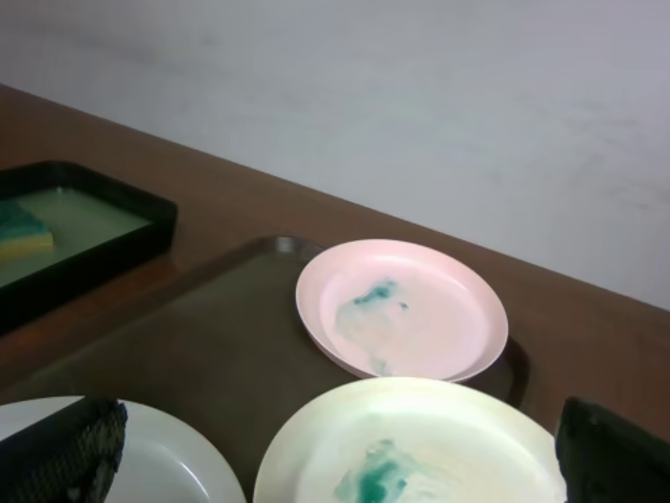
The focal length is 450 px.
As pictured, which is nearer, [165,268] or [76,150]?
[165,268]

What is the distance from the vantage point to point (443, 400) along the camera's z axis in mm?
315

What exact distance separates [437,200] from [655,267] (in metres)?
0.280

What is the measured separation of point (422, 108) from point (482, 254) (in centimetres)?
21.0

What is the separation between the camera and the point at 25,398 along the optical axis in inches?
11.19

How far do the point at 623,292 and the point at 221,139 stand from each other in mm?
627

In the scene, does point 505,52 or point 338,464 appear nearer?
point 338,464

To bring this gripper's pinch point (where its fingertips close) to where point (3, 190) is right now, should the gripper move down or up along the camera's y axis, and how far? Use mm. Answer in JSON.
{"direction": "up", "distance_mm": 98}

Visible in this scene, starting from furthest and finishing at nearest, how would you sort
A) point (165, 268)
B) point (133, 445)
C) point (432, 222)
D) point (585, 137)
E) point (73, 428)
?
point (432, 222) → point (585, 137) → point (165, 268) → point (133, 445) → point (73, 428)

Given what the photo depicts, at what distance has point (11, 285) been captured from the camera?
319mm

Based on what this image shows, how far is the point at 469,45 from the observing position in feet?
1.803

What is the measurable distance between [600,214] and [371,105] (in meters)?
0.326

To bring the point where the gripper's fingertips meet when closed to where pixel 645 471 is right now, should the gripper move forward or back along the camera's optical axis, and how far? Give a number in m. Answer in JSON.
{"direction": "back", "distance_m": 0.027}

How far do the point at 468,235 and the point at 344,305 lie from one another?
0.290m

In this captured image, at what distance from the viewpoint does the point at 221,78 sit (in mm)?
700

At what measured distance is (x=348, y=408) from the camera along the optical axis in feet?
0.989

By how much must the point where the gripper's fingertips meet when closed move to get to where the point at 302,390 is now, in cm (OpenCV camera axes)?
(-2.4, 6.7, 23.8)

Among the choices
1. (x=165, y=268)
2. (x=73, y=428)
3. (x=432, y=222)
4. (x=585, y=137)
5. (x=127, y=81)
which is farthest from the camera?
(x=127, y=81)

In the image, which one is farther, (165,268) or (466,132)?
(466,132)

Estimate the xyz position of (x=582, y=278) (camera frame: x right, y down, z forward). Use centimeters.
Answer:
(32.7, 3.6, 59.2)

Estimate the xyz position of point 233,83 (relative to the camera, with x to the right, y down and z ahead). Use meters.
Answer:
(-0.155, -0.258, 0.694)

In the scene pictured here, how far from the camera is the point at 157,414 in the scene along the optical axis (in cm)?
26.3

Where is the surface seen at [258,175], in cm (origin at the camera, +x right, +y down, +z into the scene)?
(-11.8, -11.8, 70.4)

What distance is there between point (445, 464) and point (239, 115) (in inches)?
23.35

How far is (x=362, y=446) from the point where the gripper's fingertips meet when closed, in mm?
210

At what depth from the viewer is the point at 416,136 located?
2.013ft

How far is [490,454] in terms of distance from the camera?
0.947 ft
